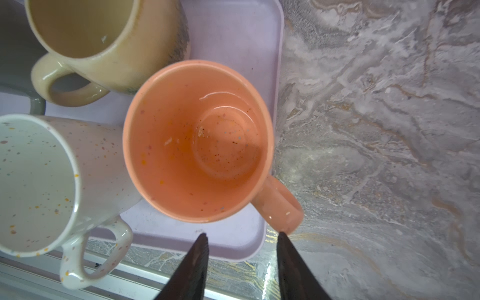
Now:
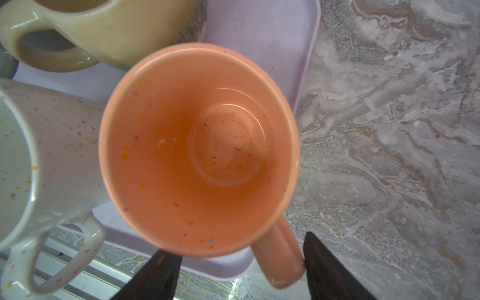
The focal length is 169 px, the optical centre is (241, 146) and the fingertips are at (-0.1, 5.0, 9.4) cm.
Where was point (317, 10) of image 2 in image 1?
[280, 12]
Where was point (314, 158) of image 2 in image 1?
[302, 138]
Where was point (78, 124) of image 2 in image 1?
[101, 141]
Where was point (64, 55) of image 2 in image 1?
[81, 92]
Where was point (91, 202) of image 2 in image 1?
[118, 205]
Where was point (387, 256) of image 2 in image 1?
[386, 215]
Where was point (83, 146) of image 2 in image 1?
[107, 157]
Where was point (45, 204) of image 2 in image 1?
[86, 205]
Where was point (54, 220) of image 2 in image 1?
[94, 219]
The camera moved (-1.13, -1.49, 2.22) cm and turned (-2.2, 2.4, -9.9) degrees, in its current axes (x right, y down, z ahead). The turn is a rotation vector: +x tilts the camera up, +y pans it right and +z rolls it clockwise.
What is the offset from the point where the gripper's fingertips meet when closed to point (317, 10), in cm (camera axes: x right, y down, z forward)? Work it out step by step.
Same point in image 1: (280, 12)
Lens distortion: small, but non-square pixels can throw off triangulation
Depth ≈ 14.5 cm
Right of the camera ≈ 6.5 cm
Down from the camera ≈ -10.9 cm
From the fingertips = (right, down, depth) − fingertips = (6.5, -10.9, 14.5) − (-0.1, 5.0, 9.4) = (6.6, -15.9, 5.1) cm
Between the fingers? no
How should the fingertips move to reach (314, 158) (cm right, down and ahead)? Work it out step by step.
Same point in image 1: (302, 138)
Lens distortion: small
Corrected for the turn = (302, 138) rotated by (2.2, -2.4, 9.9) degrees = (295, 142)
Parallax in x = 295 − 314 = -19 px
Pixels from centre = 295 − 241 = 54 px
Depth = (focal length × move right − pixels from centre × move ahead) / parallax = (169 × (-1.13) − 54 × 2.22) / (-19) = (-190.97 − 119.88) / (-19) = -310.85 / (-19) = 16.4 cm
Right of the camera = (x − centre x) × depth / focal length = (314 − 241) × 16.4 / 169 = 7.1 cm
Down from the camera = (y − centre y) × depth / focal length = (158 − 146) × 16.4 / 169 = 1.2 cm
From the fingertips = (right, down, depth) − fingertips = (7.1, 1.2, 16.4) − (-0.1, 5.0, 9.4) = (7.2, -3.8, 7.0) cm
Between the fingers? no
